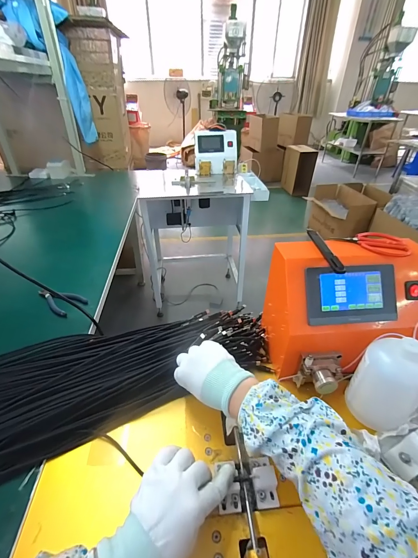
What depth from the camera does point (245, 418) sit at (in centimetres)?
30.1

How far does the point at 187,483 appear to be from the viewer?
27.3 cm

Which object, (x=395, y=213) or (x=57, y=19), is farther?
(x=395, y=213)

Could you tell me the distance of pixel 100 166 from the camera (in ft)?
5.119

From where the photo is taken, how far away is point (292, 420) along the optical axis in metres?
0.280

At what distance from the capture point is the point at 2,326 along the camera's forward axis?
0.703m

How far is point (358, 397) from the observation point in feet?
1.262

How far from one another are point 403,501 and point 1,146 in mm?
1865

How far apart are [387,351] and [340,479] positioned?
0.185m

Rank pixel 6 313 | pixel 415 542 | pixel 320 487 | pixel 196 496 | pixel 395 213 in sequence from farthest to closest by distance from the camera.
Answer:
pixel 395 213 → pixel 6 313 → pixel 196 496 → pixel 320 487 → pixel 415 542

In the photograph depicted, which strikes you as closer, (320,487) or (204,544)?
(320,487)

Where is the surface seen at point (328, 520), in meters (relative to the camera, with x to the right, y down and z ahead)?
(0.102, 0.207, 0.231)

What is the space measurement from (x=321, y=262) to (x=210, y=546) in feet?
1.208

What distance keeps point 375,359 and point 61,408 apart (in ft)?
1.421

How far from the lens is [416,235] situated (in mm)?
1681

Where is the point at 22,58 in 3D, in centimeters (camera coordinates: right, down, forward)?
(-66.7, -78.8, 96.1)

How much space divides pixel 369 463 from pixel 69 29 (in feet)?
6.106

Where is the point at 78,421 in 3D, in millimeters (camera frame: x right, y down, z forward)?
(-183, 200, 375)

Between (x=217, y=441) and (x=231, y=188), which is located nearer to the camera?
(x=217, y=441)

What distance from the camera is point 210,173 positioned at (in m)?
1.444

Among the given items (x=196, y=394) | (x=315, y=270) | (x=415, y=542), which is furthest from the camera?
(x=315, y=270)

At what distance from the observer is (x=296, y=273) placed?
39.4cm

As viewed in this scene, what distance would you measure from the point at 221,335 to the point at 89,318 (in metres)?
0.287
